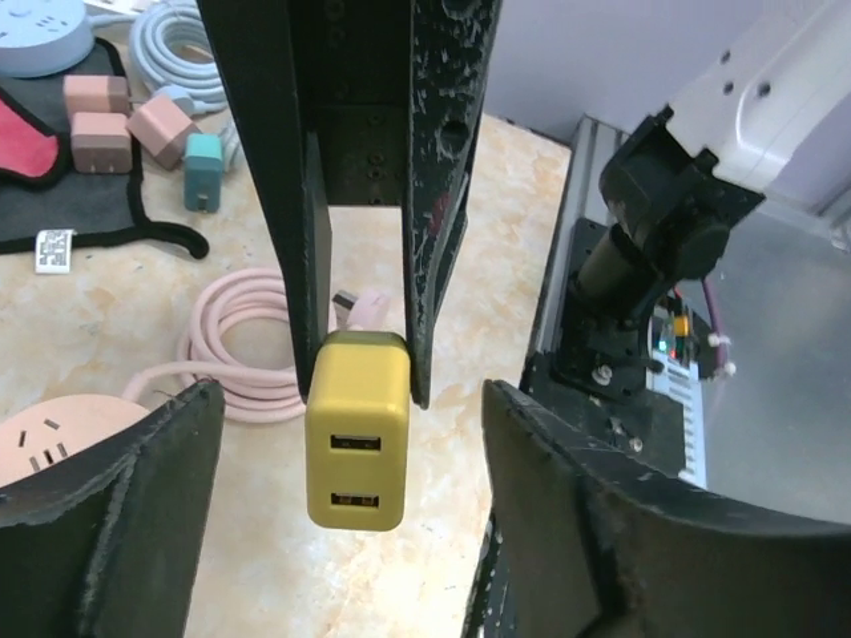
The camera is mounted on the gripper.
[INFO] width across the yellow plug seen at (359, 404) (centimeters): 2.5
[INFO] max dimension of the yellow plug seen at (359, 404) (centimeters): 5.3
